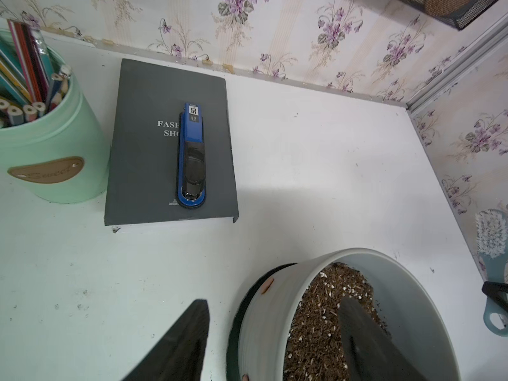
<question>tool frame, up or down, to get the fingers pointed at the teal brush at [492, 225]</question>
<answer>down</answer>
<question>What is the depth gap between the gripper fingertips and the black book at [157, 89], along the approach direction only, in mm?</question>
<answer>328 mm</answer>
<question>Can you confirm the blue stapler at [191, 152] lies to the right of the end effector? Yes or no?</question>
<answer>no</answer>
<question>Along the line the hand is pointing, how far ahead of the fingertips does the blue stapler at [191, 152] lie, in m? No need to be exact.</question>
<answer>0.21 m</answer>
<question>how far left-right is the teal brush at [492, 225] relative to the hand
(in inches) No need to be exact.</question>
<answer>12 in right</answer>
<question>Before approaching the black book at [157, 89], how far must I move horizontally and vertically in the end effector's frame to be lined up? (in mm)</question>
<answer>198 mm left and 64 mm up</answer>
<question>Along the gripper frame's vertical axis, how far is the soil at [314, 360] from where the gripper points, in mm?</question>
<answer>180 mm down</answer>
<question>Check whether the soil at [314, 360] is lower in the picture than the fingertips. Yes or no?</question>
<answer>yes</answer>
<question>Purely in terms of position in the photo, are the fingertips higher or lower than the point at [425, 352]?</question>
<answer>higher</answer>
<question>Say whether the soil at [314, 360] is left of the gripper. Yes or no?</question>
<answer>no</answer>
